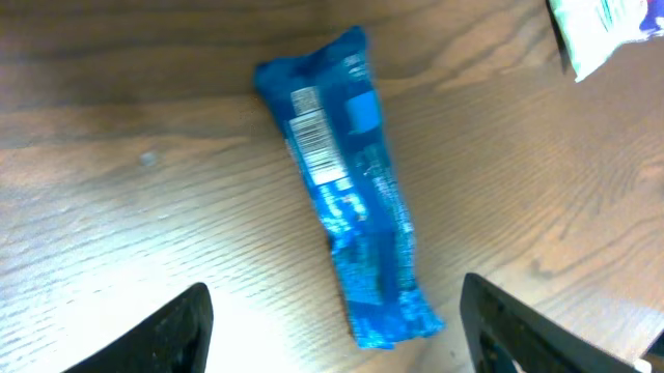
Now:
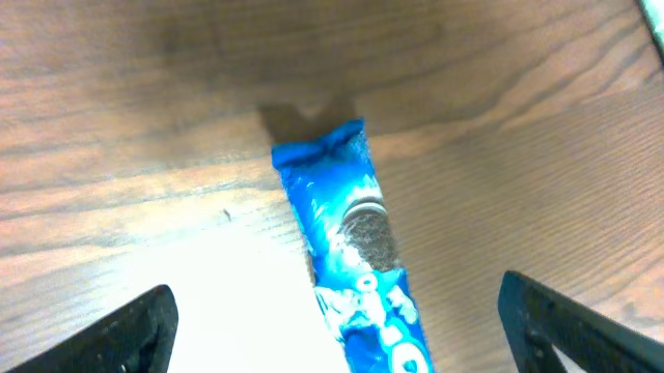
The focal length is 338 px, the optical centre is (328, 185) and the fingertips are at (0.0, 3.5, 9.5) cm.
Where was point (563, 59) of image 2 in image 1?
[486, 30]
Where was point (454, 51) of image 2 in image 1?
[394, 6]
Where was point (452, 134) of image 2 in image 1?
[393, 90]
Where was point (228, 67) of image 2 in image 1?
out of view
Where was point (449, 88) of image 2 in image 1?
[391, 44]
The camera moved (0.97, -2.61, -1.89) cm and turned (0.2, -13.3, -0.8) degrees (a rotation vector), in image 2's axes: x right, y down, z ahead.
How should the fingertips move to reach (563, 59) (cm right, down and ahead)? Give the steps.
Match in image 1: (486, 30)
Lens distortion: small
With the camera's turn undone = (486, 30) rotated by (-0.2, 13.3, 0.8) degrees = (598, 11)
Parallax in y = 11 − 59 = -48 px
Pixels from centre = 11 − 185 = -174 px
Depth = (focal length × move down − pixels from centre × move ahead) / parallax = (338 × (-2.61) − (-174) × (-1.89)) / (-48) = (-882.18 − 328.86) / (-48) = -1211.04 / (-48) = 25.2 cm
Right of the camera ≈ 17.8 cm
Down from the camera ≈ -9.5 cm
Offset = (right, down, depth) − fingertips = (17.8, -9.5, 25.2) − (0.0, 3.5, 9.5) = (17.8, -13.0, 15.7) cm
Between the fingers? no
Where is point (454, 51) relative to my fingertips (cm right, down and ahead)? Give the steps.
Match in image 1: (394, 6)
Lens distortion: small
With the camera's turn undone = (394, 6) rotated by (-0.2, 13.3, 0.8) degrees = (484, -5)
Parallax in y = -5 − 51 = -56 px
Pixels from centre = -5 − 185 = -190 px
Depth = (focal length × move down − pixels from centre × move ahead) / parallax = (338 × (-2.61) − (-190) × (-1.89)) / (-56) = (-882.18 − 359.1) / (-56) = -1241.28 / (-56) = 22.2 cm
Right of the camera = (x − centre x) × depth / focal length = (454 − 328) × 22.2 / 338 = 8.3 cm
Down from the camera = (y − centre y) × depth / focal length = (51 − 185) × 22.2 / 338 = -8.8 cm
Offset = (right, down, depth) − fingertips = (8.3, -8.8, 22.2) − (0.0, 3.5, 9.5) = (8.3, -12.3, 12.7) cm
Between the fingers? no
